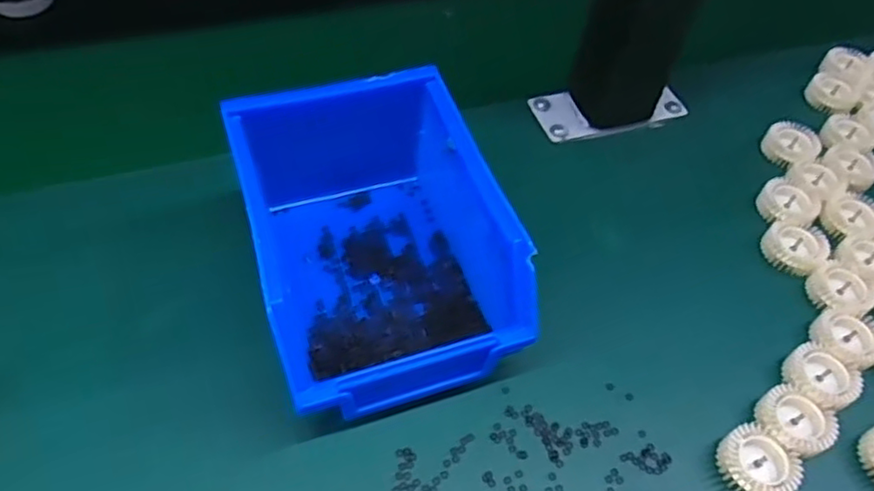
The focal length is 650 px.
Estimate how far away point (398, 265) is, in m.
0.26
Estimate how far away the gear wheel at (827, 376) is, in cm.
30.6
